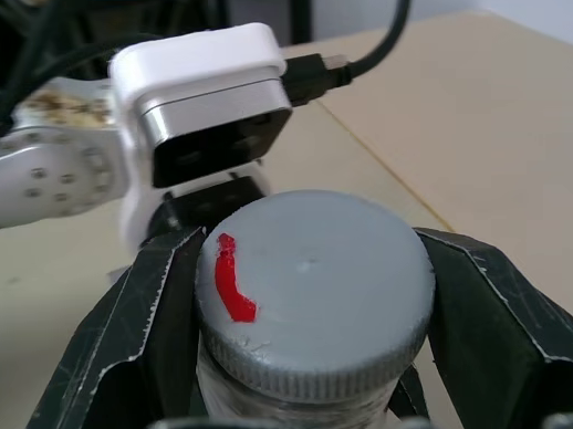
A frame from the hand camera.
Say how far the lid near (312, 285) is from pixel (271, 82). Say it as you would aloud.
six centimetres
Say how far pixel (316, 271) is from pixel (55, 110). Say it as you would aloud.
seventeen centimetres
Say how far pixel (381, 194) is from pixel (232, 30). Say it as you would aloud.
twenty-eight centimetres
